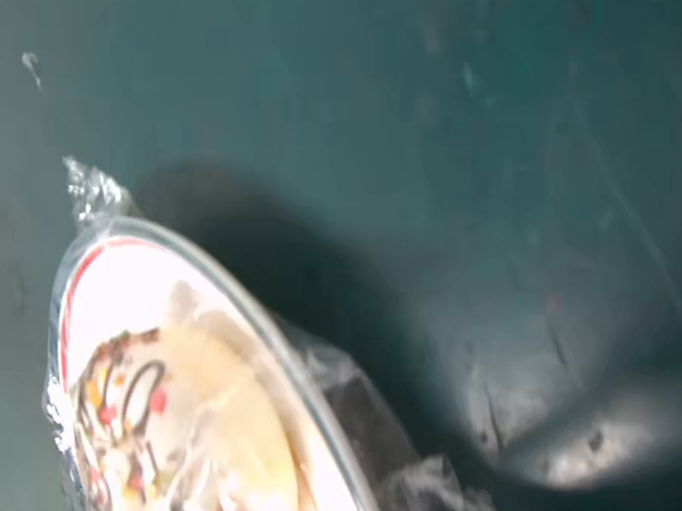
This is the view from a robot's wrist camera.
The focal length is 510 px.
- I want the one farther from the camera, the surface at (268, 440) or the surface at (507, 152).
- the surface at (268, 440)
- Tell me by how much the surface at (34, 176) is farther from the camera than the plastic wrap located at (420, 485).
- 13.0cm
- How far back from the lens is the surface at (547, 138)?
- 8.2cm
